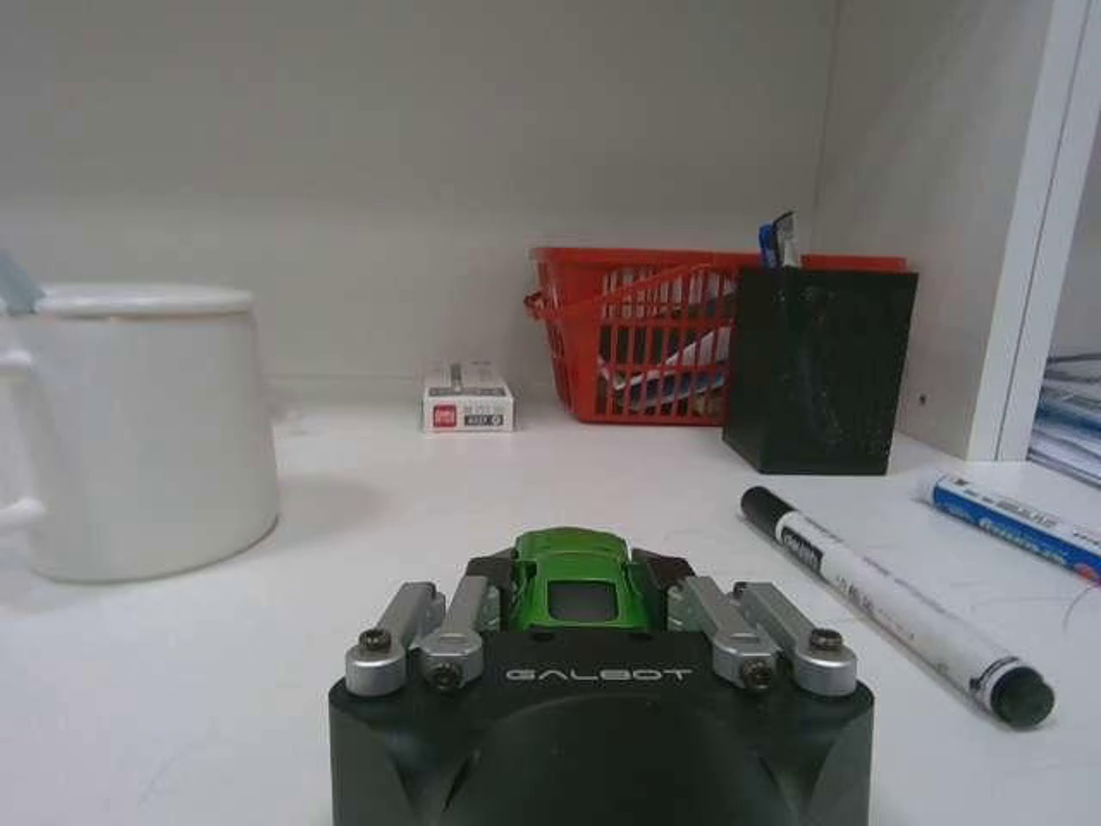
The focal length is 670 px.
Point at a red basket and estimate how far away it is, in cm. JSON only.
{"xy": [654, 332], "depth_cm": 42.0}
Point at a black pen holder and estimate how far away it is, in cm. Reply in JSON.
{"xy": [818, 369], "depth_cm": 34.1}
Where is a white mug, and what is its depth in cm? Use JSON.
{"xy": [141, 424], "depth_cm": 21.2}
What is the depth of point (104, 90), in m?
0.503
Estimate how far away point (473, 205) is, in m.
0.540
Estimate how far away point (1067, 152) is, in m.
0.342
